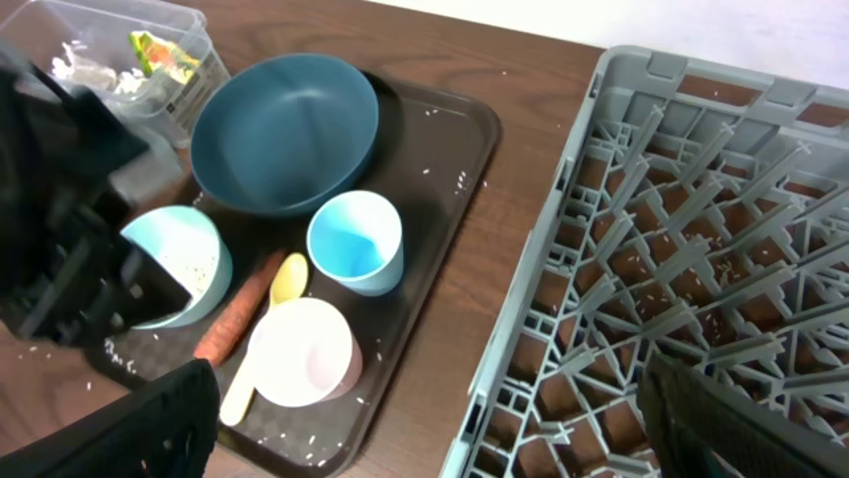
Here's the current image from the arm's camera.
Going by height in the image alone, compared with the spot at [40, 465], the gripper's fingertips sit higher.
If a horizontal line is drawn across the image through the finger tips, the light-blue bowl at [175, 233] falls above it.
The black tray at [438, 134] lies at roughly 47 centimetres from the camera.
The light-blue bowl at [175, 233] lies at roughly 43 centimetres from the camera.
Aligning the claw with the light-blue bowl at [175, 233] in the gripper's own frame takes 25 centimetres to the left and 11 centimetres down.
